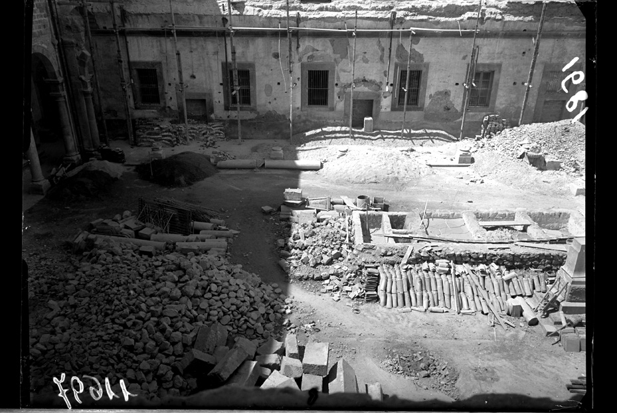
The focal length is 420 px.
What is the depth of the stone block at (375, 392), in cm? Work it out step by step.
Edge pixels: (376, 382), (376, 400)
Physical size ≈ 25.8 cm
Apparent size = 400 − 382 = 18 px
Depth = focal length × physical size ÷ apparent size = 420 × 25.8 ÷ 18 = 602.0 cm
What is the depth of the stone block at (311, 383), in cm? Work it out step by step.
Edge pixels: (301, 382), (323, 382)
Physical size ≈ 31.4 cm
Apparent size = 323 − 301 = 22 px
Depth = focal length × physical size ÷ apparent size = 420 × 31.4 ÷ 22 = 599.5 cm
